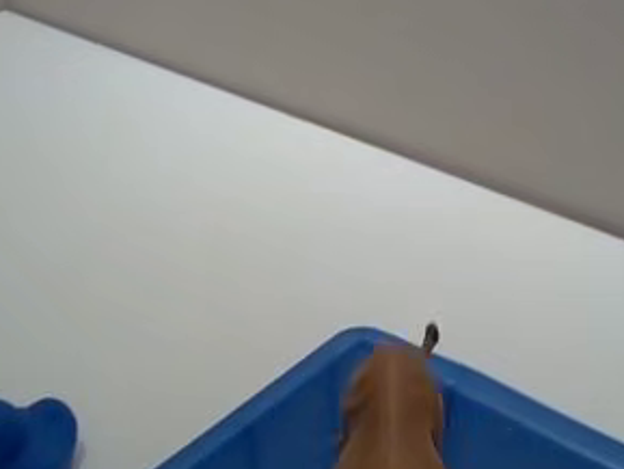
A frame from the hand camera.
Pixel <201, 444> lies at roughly 11.4 inches from the camera.
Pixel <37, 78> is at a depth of 29.5 inches.
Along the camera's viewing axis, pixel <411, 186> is 23.1 inches out.
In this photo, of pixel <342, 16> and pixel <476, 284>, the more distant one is pixel <342, 16>.
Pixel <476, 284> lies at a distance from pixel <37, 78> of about 17.5 inches.
